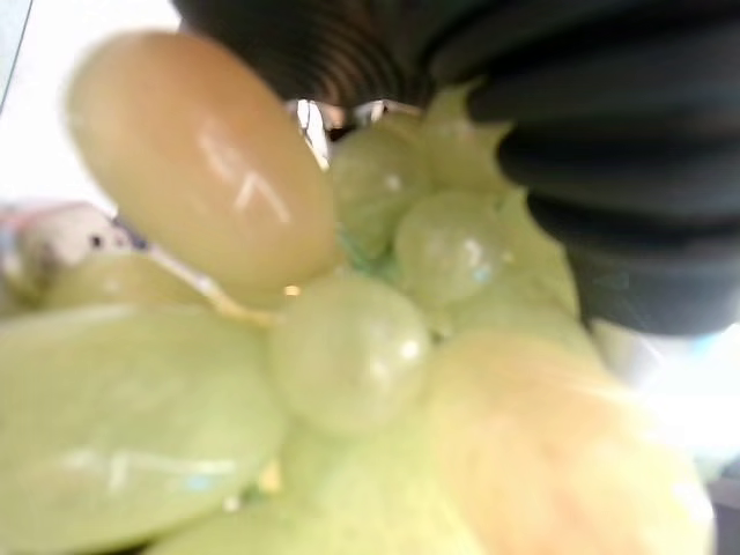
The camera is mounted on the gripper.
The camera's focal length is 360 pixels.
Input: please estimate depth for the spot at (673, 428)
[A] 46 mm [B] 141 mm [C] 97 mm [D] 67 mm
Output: [D]
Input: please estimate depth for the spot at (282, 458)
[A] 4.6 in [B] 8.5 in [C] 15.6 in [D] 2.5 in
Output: [D]
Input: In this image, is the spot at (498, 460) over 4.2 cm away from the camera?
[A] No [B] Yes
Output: [B]
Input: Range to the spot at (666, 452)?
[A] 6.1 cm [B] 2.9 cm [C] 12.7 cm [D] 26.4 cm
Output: [A]
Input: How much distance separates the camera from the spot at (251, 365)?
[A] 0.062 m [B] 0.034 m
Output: [A]
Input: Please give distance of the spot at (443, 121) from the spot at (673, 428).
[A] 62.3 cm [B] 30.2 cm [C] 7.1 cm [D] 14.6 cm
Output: [C]
